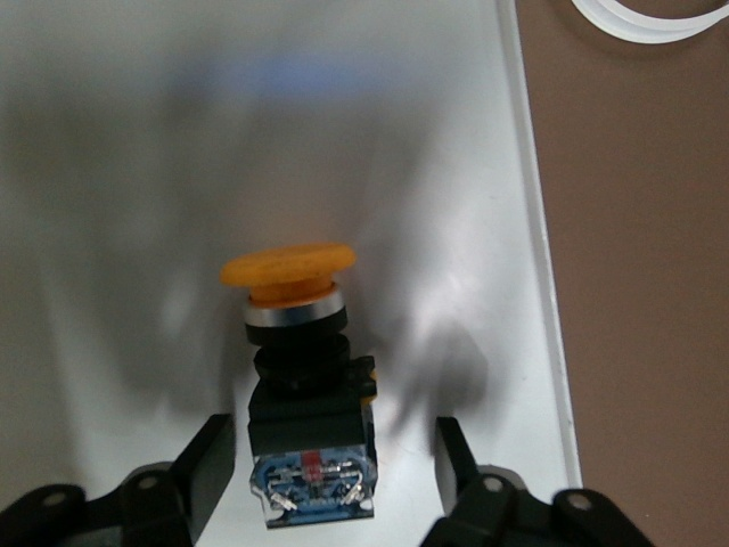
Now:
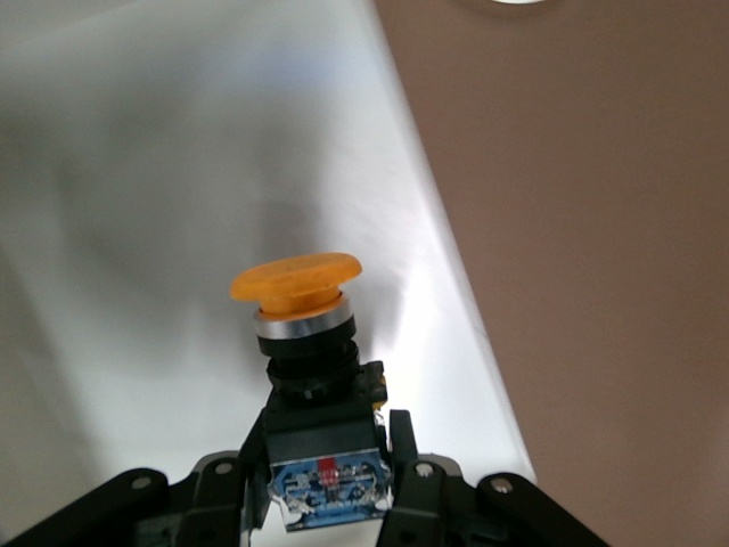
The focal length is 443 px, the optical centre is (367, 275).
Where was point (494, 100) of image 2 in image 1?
[595, 145]
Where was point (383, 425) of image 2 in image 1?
moved
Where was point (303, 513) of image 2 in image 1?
moved
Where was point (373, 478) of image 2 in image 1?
moved
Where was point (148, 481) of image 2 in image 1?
on the gripper
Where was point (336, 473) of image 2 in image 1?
moved
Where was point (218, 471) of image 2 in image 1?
on the gripper
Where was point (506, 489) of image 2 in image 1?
on the gripper
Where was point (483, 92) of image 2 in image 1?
[584, 134]
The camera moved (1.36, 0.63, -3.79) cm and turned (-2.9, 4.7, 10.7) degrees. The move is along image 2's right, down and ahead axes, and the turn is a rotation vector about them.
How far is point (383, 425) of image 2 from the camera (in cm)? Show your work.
Match in image 1: it moved, so can't triangulate
Estimated depth ≈ 13.1 cm
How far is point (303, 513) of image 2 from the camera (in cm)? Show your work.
Match in image 1: it moved, so can't triangulate
Estimated depth ≈ 12.8 cm
